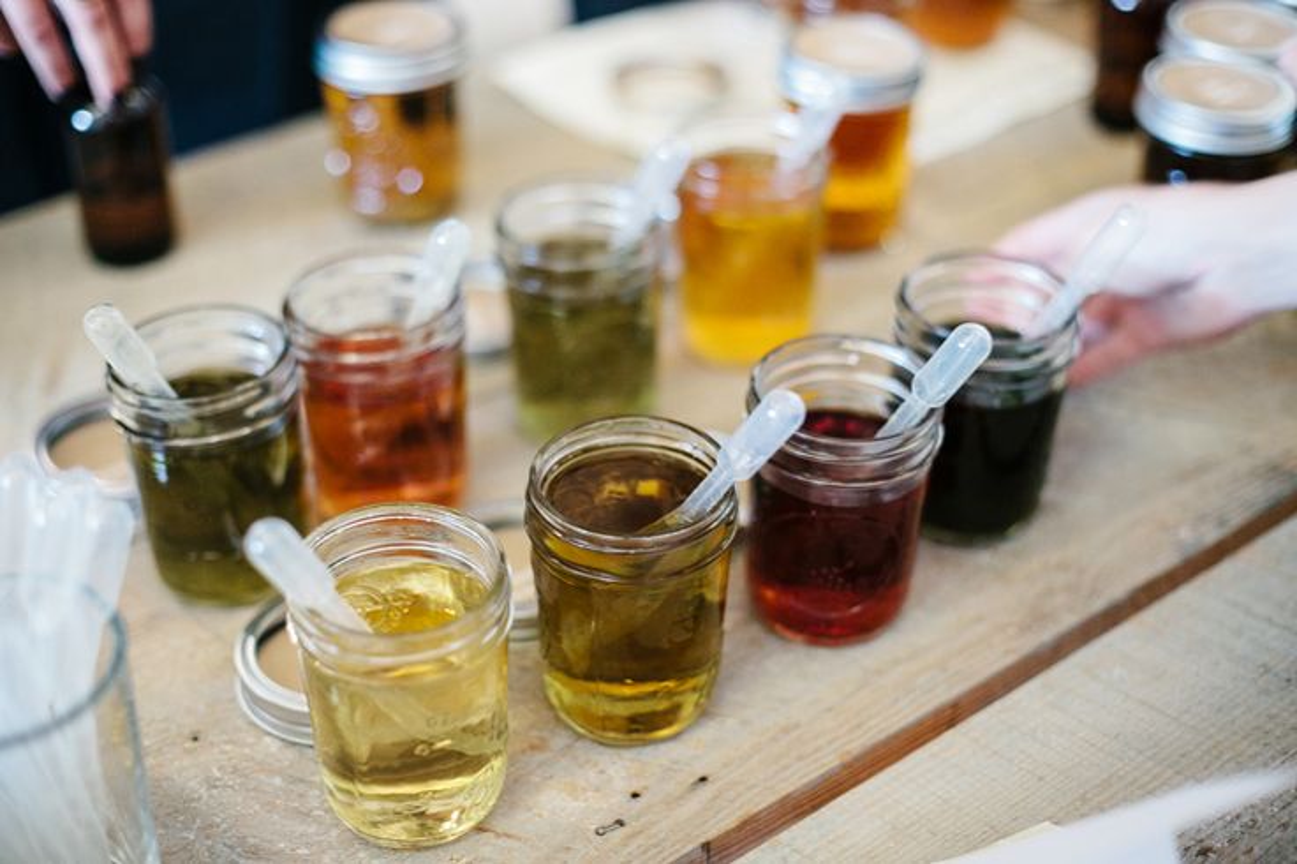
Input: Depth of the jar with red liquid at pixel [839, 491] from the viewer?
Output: Roughly 85.3 cm.
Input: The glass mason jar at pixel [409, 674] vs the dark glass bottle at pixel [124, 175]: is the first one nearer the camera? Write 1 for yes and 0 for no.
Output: 1
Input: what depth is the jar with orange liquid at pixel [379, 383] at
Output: Roughly 90.4 cm.
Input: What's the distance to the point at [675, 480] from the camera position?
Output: Roughly 84.4 cm.
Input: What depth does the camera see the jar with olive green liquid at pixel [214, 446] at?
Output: Roughly 86.6 cm.
